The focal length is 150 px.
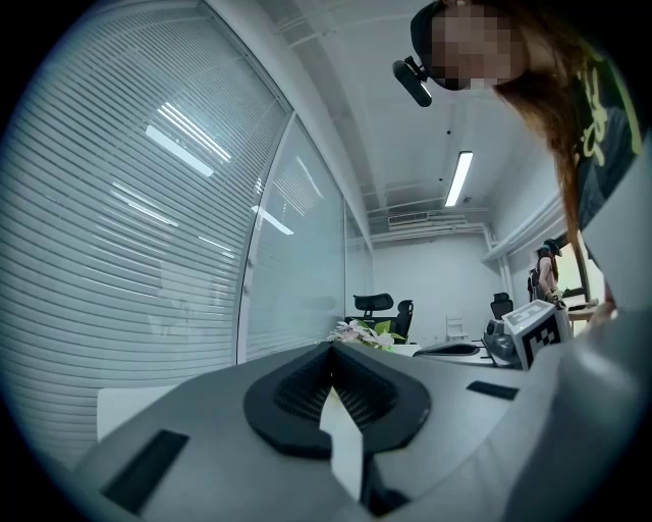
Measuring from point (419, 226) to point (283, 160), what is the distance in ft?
10.63

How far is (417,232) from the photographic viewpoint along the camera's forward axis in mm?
3099

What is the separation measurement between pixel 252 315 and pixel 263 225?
353 millimetres

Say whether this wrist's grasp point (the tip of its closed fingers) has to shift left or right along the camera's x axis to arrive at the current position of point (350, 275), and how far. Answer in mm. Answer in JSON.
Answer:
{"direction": "right", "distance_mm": 249}

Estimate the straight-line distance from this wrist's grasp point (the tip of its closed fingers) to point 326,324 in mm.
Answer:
1010

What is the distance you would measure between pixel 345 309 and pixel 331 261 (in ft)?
1.67

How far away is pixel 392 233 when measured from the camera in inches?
128.15

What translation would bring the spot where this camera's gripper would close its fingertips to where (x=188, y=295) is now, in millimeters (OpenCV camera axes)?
(-375, 33, 210)

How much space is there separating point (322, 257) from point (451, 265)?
3.59 m

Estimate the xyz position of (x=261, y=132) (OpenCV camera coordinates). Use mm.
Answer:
(-337, -659, 601)

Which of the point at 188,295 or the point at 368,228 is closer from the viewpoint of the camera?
the point at 188,295

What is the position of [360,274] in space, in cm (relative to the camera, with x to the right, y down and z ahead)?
(45.5, 17.7, 215.9)

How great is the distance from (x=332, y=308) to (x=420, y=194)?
10.107 feet

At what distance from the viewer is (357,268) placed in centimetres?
201.7

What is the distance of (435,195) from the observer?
2737 millimetres

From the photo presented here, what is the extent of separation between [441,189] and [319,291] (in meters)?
3.30

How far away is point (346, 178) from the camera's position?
201.9 centimetres

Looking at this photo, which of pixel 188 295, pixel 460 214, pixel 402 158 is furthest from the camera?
pixel 460 214

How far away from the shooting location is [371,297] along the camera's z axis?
1.21m

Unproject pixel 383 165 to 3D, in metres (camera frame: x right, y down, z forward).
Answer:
(0.941, -1.649, 2.284)

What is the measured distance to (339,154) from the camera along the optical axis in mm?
1849

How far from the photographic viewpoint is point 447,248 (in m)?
3.22

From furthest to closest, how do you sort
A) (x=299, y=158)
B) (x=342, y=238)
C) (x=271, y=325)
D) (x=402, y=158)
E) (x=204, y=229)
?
1. (x=402, y=158)
2. (x=342, y=238)
3. (x=299, y=158)
4. (x=271, y=325)
5. (x=204, y=229)

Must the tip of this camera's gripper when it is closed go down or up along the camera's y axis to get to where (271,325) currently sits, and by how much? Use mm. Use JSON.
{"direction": "down", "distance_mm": 205}

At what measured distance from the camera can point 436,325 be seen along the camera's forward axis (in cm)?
285.4

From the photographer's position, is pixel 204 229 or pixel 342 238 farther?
pixel 342 238

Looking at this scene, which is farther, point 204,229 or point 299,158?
point 299,158
